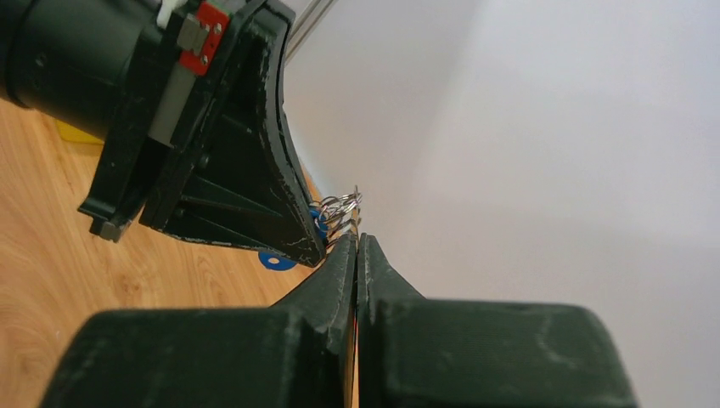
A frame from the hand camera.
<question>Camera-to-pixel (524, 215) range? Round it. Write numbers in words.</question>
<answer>Sixty-one centimetres.</answer>
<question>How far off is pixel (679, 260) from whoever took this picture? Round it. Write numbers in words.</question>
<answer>Fifty-one centimetres.</answer>
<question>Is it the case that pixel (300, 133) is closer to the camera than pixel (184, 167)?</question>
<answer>No.</answer>
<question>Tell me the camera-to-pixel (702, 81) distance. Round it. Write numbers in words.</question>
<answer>Forty-nine centimetres.</answer>
